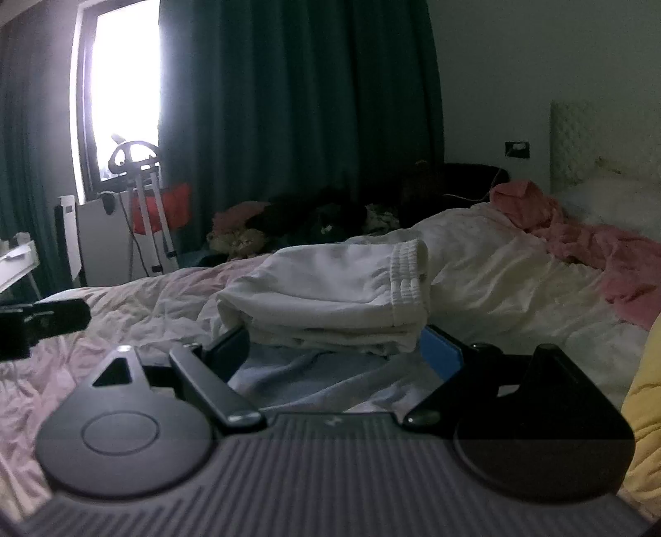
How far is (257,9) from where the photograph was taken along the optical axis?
1.308 meters

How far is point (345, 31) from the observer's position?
1.440 metres

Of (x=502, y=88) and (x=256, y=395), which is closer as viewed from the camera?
(x=256, y=395)

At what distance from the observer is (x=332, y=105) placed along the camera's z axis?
1553 mm

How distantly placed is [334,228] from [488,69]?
1.224 m

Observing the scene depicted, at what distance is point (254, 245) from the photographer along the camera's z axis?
130.1 centimetres

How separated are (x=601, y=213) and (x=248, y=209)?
4.983 feet

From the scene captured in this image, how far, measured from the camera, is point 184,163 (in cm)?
144.8

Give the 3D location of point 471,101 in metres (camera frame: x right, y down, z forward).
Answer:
(0.741, -0.915, 1.452)

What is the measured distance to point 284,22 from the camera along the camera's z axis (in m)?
1.371

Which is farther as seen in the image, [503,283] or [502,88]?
[502,88]

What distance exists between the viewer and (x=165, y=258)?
126.8 cm

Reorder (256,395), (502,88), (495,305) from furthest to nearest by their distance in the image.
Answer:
(502,88)
(495,305)
(256,395)

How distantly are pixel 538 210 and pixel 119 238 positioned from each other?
6.607 feet

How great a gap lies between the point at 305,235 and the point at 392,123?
882 mm

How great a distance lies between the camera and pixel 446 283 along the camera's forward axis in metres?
0.591

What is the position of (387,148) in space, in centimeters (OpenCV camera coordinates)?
(26.9, -65.1, 164.9)

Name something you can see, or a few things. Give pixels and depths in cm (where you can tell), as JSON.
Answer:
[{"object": "yellow cloth", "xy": [644, 405]}, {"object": "crumpled pink garment", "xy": [578, 236], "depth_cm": 64.1}, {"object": "pale blue cloth", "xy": [314, 376], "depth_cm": 37.0}]
